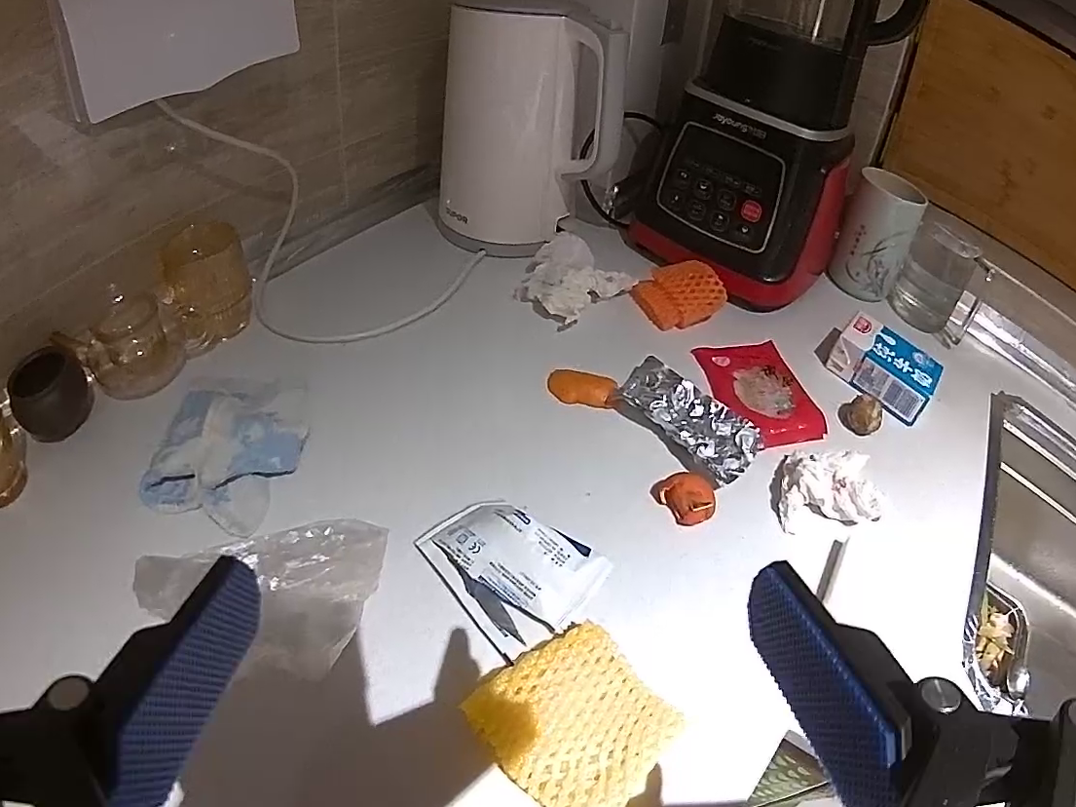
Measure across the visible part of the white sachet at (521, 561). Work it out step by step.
Real size ≈ 7.4 cm
Edges: (459, 604), (563, 533)
Apparent size = √((563 - 459)² + (604 - 533)²) = 126 px
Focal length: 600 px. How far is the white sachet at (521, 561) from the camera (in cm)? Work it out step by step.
Distance from the camera = focal length × real size / apparent size = 600 × 7.4 / 126 = 35.2 cm
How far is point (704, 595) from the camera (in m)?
0.345
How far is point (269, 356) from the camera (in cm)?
47.6
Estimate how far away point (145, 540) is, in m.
0.342
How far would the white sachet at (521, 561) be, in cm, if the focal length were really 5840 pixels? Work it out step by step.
Distance from the camera = focal length × real size / apparent size = 5840 × 7.4 / 126 = 343.0 cm
